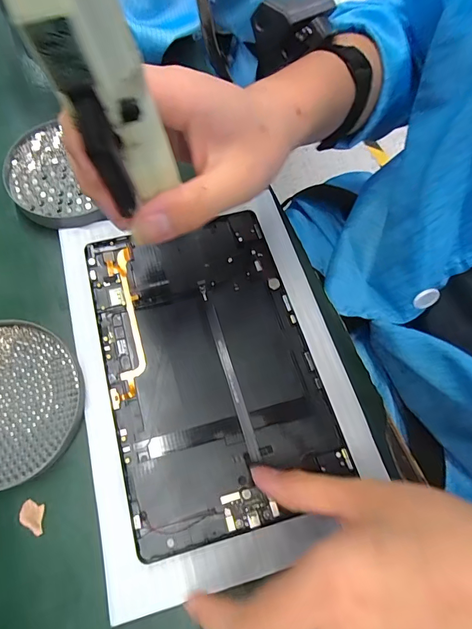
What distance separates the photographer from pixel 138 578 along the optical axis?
0.803ft

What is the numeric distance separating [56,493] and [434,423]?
30.6cm

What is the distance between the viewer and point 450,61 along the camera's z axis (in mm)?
247

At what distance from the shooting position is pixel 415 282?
0.317 metres

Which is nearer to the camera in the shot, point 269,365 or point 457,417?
point 269,365

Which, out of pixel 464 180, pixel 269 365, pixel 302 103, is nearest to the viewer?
pixel 302 103

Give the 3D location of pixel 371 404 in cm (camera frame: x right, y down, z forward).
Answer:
(9.8, 6.5, 31.4)

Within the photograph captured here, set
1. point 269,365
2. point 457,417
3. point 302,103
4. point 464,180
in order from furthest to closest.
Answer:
point 457,417, point 269,365, point 464,180, point 302,103

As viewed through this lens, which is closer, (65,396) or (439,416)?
(65,396)

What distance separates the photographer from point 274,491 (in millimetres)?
244

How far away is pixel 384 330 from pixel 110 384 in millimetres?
229

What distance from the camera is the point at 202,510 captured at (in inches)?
10.57

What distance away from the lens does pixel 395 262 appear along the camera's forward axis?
326mm

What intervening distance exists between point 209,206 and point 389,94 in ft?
0.694

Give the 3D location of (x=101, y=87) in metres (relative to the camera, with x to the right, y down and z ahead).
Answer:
(-0.044, -0.074, 0.112)

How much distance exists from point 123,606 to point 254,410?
14.3 cm

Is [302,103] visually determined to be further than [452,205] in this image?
No

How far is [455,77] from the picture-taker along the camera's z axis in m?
0.249

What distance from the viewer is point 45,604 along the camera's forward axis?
240 millimetres

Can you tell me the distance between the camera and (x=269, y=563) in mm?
263

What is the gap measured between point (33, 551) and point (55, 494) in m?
0.034

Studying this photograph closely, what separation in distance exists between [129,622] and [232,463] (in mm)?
107

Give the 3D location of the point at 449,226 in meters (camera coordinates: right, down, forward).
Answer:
(0.143, -0.063, 0.282)
